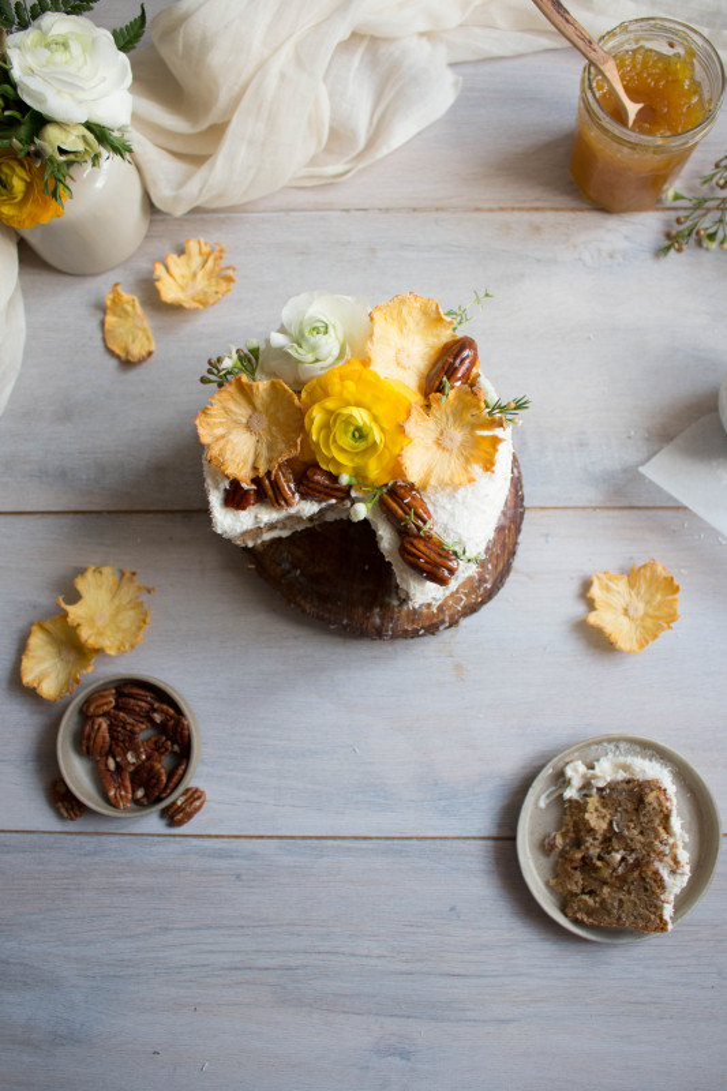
Input: Give me the direct distance from the glass jar of jam seen at (662, 119) to the bowl of pecans seen at (131, 749). Answer in millimeters. Roughly is fine. Digits only.
Output: 563
Input: Please work out how wide the glass jar of jam is. Answer in millimeters. Roughly is fine. Digits only.
Output: 90
Input: Looking at the white ceramic plate seen at (553, 814), how wide is it (millimeters)? Roughly is fine. Digits only.
Output: 140
Input: Give me the depth of the bowl of pecans seen at (131, 749). Answer in millimeters. Roughly is fine. Digits only.
Output: 909
